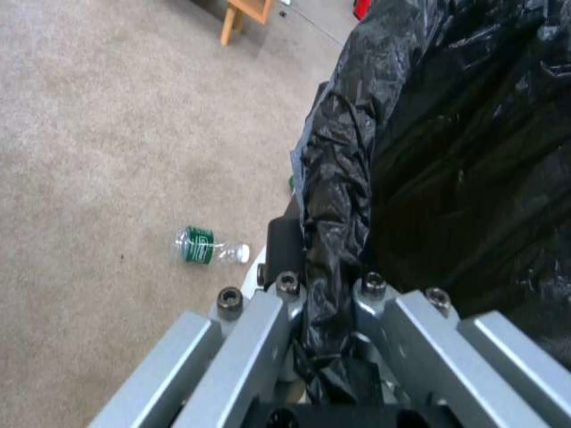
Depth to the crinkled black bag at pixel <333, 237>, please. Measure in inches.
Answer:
3.9 inches.
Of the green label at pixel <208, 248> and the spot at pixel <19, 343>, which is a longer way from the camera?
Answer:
The green label at pixel <208, 248>, it's more distant.
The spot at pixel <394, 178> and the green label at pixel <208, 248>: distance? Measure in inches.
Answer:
About 19.0 inches.
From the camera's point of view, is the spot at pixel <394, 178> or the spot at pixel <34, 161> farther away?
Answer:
The spot at pixel <34, 161> sits farther back.
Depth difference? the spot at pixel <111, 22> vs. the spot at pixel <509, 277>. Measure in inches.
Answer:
It's 30.7 inches deeper.
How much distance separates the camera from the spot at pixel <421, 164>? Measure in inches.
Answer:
I'd estimate 7.7 inches.
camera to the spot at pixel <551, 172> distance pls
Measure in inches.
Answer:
Maybe 6.9 inches.
